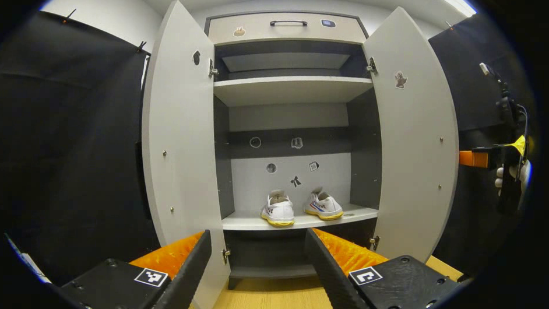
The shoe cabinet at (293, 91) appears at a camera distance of 0.545 metres.
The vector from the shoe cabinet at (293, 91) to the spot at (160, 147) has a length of 0.439 metres.
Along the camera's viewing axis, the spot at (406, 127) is 0.340 metres out.
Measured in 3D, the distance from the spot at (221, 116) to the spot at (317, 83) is 0.340 metres.
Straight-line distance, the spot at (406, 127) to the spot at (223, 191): 0.570 metres.
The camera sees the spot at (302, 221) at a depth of 0.486 metres.
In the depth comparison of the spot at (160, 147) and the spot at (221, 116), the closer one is the spot at (160, 147).
